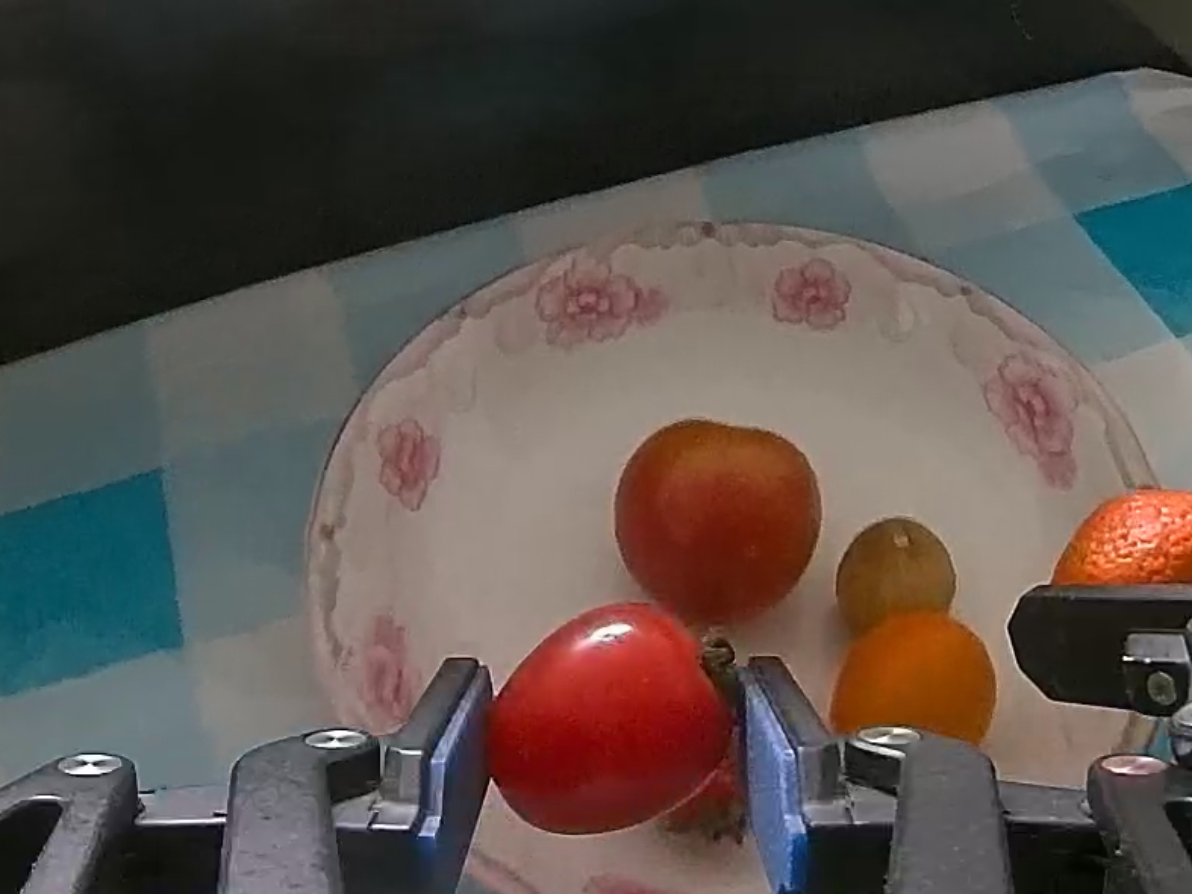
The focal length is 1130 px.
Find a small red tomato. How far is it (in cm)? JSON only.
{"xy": [614, 718], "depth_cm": 13.3}
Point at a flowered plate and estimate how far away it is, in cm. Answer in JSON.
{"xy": [462, 500], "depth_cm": 25.2}
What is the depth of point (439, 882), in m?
0.102
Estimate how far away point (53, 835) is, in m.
0.081
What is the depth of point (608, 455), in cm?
26.3
